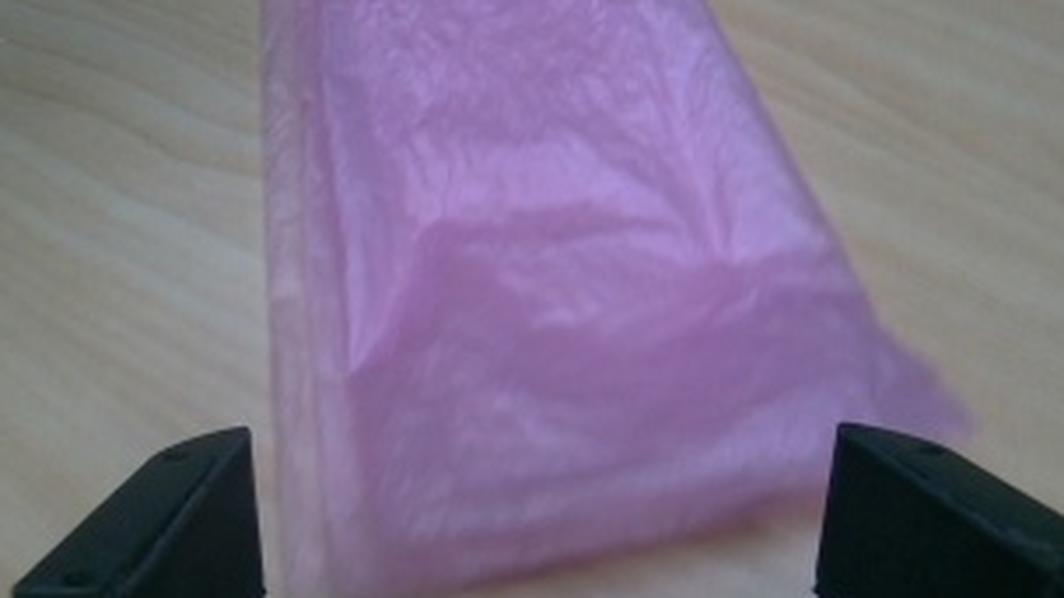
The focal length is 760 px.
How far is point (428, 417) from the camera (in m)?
0.144
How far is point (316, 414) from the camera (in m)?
0.144
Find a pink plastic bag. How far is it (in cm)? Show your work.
Pixel: (582, 340)
Endpoints: (275, 301), (851, 273)
Size in pixels = √((851 − 275)² + (301 − 273)²) = 577 px
Actual size ≈ 12.4 cm
Distance = focal length × actual size / size in pixels = 760 × 12.4 / 577 = 16.3 cm
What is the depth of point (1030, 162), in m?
0.185
